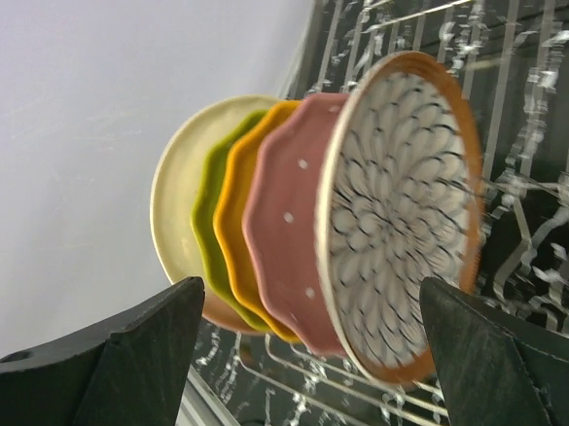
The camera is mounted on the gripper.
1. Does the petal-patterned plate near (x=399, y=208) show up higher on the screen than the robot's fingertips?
yes
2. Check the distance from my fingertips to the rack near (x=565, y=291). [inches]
9.2
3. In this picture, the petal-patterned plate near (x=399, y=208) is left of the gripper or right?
right
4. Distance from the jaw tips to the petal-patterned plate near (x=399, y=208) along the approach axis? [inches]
4.2
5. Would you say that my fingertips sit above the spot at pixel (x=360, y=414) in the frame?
yes
